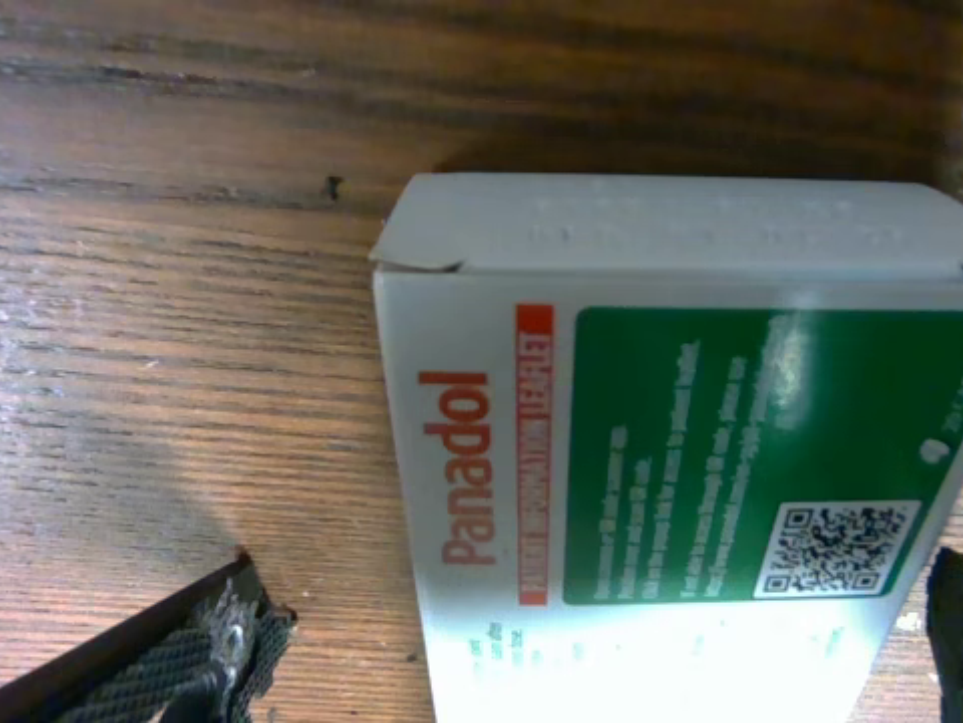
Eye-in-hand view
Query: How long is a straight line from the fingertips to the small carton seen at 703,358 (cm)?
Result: About 5.8 centimeters
